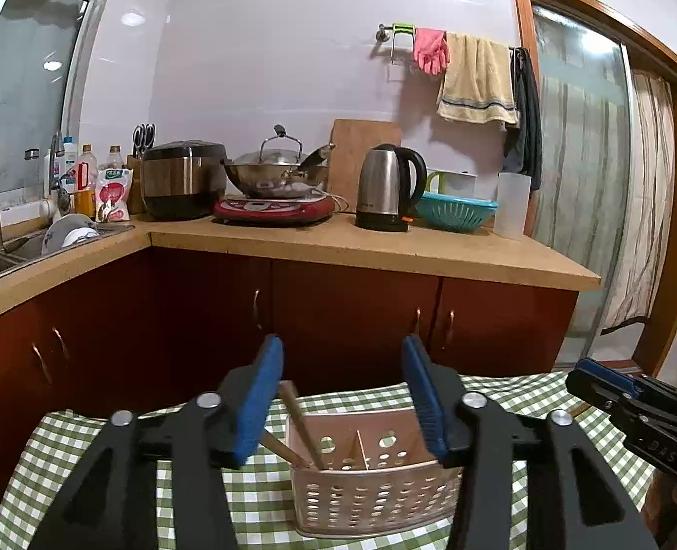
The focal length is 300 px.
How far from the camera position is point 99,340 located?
52.1 centimetres

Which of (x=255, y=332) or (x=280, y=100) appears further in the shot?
(x=280, y=100)

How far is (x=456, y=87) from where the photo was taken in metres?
0.876

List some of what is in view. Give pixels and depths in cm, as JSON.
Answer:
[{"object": "kettle", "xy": [388, 190], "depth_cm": 76.5}, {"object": "pink perforated utensil basket", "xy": [373, 486], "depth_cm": 19.1}, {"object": "green checked tablecloth", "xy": [264, 506], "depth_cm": 25.9}, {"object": "wok", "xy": [274, 178], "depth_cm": 77.4}, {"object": "rice cooker", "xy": [180, 185], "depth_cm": 77.1}]

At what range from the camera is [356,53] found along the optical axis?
95.3 centimetres

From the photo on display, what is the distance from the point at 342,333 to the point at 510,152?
2.867ft

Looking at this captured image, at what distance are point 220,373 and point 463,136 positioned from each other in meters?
1.147

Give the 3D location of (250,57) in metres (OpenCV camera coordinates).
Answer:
(-0.378, -0.913, 1.008)

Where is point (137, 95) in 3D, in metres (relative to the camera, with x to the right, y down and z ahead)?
(-0.959, -0.840, 1.018)

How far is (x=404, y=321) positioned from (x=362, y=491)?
1.555ft

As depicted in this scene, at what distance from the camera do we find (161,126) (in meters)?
1.156

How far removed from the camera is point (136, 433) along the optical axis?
0.065 meters

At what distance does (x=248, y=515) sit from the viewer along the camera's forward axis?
0.244 metres

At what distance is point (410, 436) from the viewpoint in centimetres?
25.6

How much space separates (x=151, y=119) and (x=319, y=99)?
86.6 centimetres

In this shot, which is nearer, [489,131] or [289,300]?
[289,300]

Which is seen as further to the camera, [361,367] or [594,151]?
[594,151]

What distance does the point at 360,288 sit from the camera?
0.637 m
